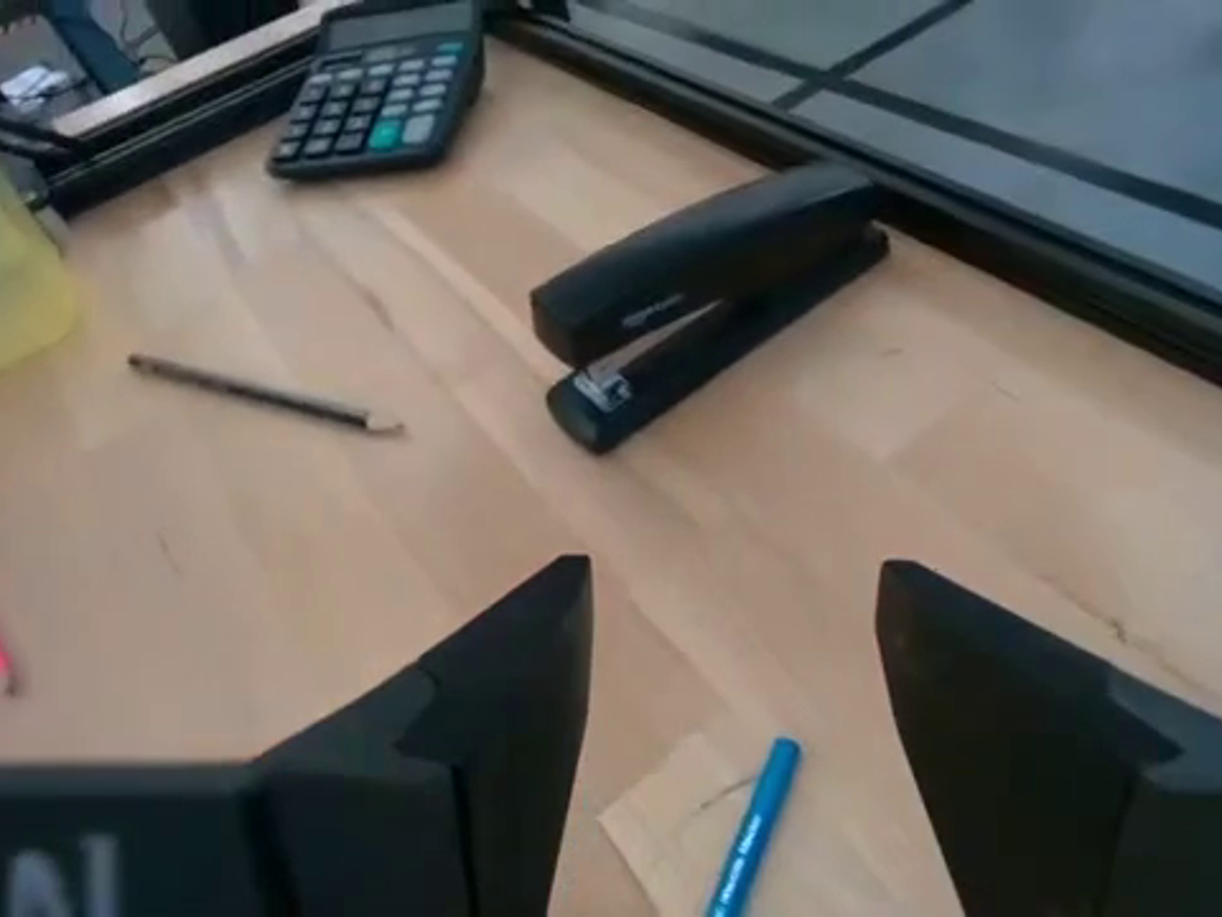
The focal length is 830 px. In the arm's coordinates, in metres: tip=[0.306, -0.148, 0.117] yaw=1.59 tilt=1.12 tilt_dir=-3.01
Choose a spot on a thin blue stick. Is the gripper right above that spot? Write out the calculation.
Thin blue stick: pixel (739, 869)
Spot straight below the gripper: (824, 876)
Offset right in the image ≈ -0.021 m
Offset up in the image ≈ 0.002 m
Image right, in the arm's axes = (cos(yaw), sin(yaw)) = (cos(1.59), sin(1.59)) = (-0.019, 1.000)
Image up, in the arm's axes = (-sin(yaw), cos(yaw)) = (-1.000, -0.019)
Move = offset right × image right + offset up × image up = -0.021 × (-0.019, 1.000) + 0.002 × (-1.000, -0.019) = (-0.002, -0.021) m
New position = tip + move = (0.306, -0.148) + (-0.002, -0.021) = (0.304, -0.169) m
Length of the move = √((-0.002)² + (-0.021)²) = 0.021 m
Lined up (within 0.02 m)? 0.021 ≥ 0.02, so no
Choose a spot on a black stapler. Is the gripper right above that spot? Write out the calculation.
Black stapler: pixel (655, 314)
Spot straight below the gripper: (824, 876)
Offset right in the image ≈ -0.034 m
Offset up in the image ≈ 0.166 m
Image right, in the arm's axes = (cos(yaw), sin(yaw)) = (cos(1.59), sin(1.59)) = (-0.019, 1.000)
Image up, in the arm's axes = (-sin(yaw), cos(yaw)) = (-1.000, -0.019)
Move = offset right × image right + offset up × image up = -0.034 × (-0.019, 1.000) + 0.166 × (-1.000, -0.019) = (-0.165, -0.037) m
New position = tip + move = (0.306, -0.148) + (-0.165, -0.037) = (0.141, -0.185) m
Length of the move = √((-0.165)² + (-0.037)²) = 0.169 m
Lined up (within 0.02 m)? 0.169 ≥ 0.02, so no
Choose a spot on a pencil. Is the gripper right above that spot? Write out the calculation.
Pencil: pixel (156, 368)
Spot straight below the gripper: (824, 876)
Offset right in the image ≈ -0.287 m
Offset up in the image ≈ 0.235 m
Image right, in the arm's axes = (cos(yaw), sin(yaw)) = (cos(1.59), sin(1.59)) = (-0.019, 1.000)
Image up, in the arm's axes = (-sin(yaw), cos(yaw)) = (-1.000, -0.019)
Move = offset right × image right + offset up × image up = -0.287 × (-0.019, 1.000) + 0.235 × (-1.000, -0.019) = (-0.230, -0.291) m
New position = tip + move = (0.306, -0.148) + (-0.230, -0.291) = (0.076, -0.439) m
Length of the move = √((-0.230)² + (-0.291)²) = 0.371 m
Lined up (within 0.02 m)? 0.371 ≥ 0.02, so no
